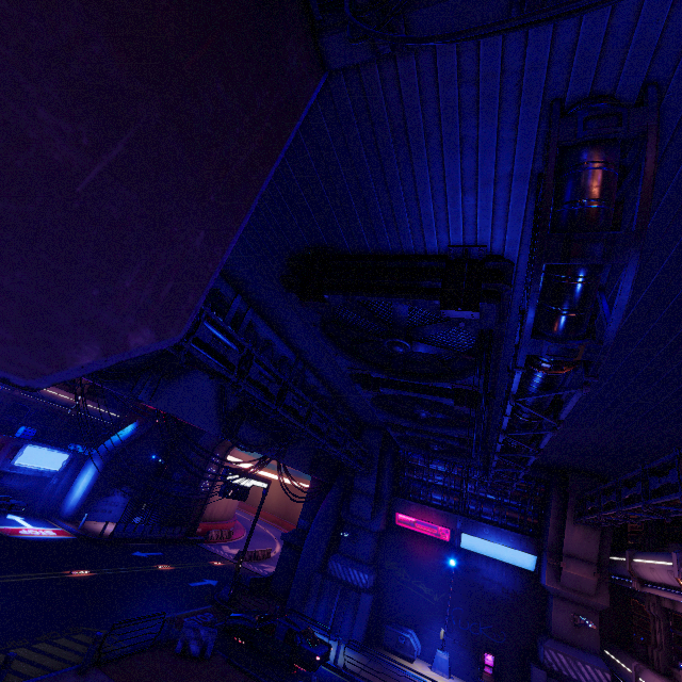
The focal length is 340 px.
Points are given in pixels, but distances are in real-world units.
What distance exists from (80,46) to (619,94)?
5.64 metres

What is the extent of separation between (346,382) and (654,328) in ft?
39.5

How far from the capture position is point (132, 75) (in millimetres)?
2350

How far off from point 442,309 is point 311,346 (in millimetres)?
8125

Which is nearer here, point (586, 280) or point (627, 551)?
point (586, 280)

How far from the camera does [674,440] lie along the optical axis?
40.9 feet

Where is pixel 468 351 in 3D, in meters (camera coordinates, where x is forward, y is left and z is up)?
(9.80, -3.66, -0.29)

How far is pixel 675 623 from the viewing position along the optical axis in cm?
1542

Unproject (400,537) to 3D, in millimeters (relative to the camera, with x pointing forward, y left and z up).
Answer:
(25469, -4417, -14684)

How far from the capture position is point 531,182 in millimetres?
5547

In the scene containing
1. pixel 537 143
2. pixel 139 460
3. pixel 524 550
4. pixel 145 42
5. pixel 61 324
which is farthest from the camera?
pixel 139 460

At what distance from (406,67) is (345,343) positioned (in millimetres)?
7731

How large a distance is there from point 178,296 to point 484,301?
18.6ft

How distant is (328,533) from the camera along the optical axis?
79.0 feet

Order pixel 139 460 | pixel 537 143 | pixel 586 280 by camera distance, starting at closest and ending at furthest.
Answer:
pixel 586 280
pixel 537 143
pixel 139 460

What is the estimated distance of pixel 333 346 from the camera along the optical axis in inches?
433

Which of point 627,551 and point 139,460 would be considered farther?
point 139,460

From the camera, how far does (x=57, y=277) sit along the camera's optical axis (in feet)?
6.79

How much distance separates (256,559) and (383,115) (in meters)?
39.5

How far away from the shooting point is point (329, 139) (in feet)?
19.3

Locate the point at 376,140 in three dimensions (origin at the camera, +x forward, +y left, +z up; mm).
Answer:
(5664, -593, 3336)

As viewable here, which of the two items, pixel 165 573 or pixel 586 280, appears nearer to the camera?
pixel 586 280

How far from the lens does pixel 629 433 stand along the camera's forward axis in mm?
12992
